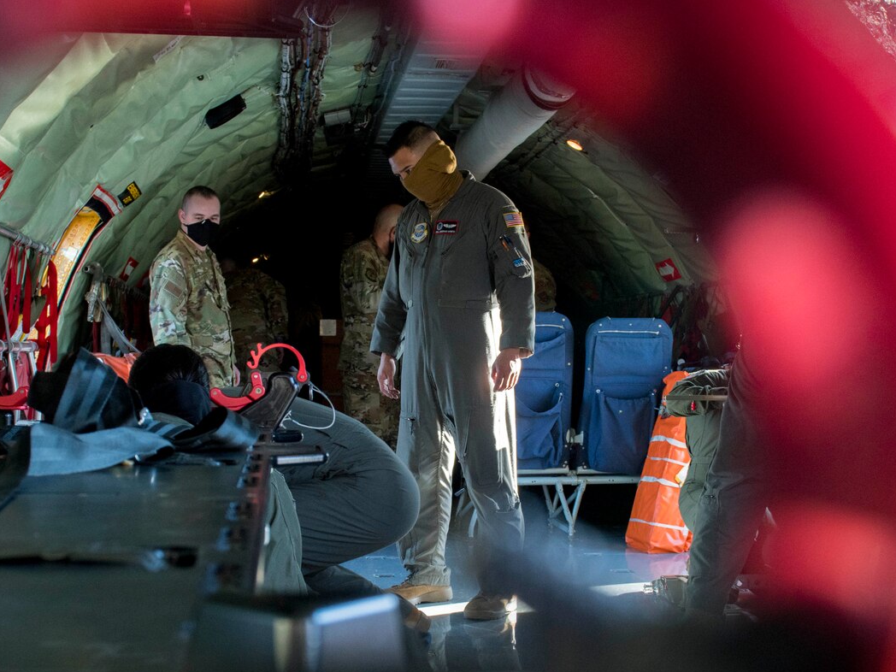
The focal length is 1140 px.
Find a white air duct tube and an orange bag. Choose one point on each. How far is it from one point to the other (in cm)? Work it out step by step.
White air duct tube: at (509, 120), depth ≈ 459.8 cm
Orange bag: at (661, 486), depth ≈ 406.0 cm
Gap in the image plane ≈ 149.5 cm
Depth gap = 459.8 - 406.0 = 53.8 cm
Distance = sqrt(gap in the image plane^2 + depth gap^2) = sqrt(149.5^2 + 53.8^2) = 158.9 cm
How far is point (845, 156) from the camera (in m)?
1.173
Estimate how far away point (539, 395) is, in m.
4.552
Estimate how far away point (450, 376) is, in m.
2.995
